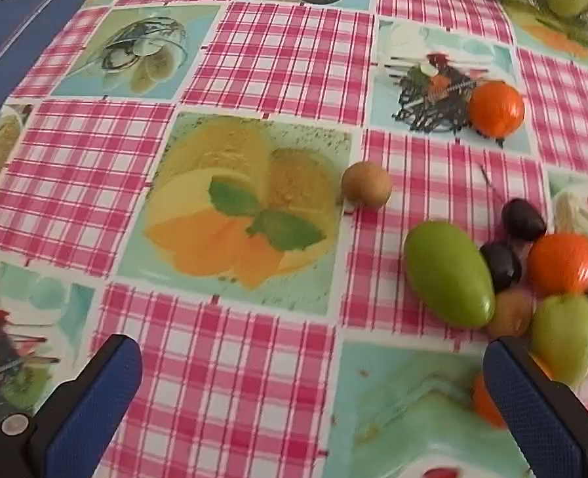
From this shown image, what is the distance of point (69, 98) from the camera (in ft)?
0.861

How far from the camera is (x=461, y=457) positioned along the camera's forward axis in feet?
0.530

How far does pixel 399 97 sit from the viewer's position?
256 mm

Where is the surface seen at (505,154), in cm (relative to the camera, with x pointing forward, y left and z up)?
(23.5, -13.8, 5.5)

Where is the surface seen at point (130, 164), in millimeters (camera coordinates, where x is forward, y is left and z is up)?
(236, 104, 46)

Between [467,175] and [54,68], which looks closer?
[467,175]

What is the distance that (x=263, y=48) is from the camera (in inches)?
10.94

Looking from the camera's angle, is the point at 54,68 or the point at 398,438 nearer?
the point at 398,438

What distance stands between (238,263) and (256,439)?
0.089 metres

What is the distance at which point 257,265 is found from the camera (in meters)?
0.207

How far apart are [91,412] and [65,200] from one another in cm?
18.9

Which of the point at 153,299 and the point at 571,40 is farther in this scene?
the point at 571,40

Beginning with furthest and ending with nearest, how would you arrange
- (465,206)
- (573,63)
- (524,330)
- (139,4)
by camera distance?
1. (139,4)
2. (573,63)
3. (465,206)
4. (524,330)

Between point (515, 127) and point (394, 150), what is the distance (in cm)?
8.3

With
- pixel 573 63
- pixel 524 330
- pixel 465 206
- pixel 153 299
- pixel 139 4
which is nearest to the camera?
pixel 524 330

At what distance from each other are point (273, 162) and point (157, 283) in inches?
3.75

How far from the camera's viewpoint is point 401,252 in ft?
0.684

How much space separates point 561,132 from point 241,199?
237 millimetres

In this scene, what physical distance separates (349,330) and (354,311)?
10 millimetres

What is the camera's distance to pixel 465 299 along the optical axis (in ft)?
0.550

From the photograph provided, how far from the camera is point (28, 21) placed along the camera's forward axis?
325 mm

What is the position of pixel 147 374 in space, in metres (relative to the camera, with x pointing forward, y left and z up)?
(0.183, 0.073, -0.067)

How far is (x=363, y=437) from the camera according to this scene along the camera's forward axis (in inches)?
6.65
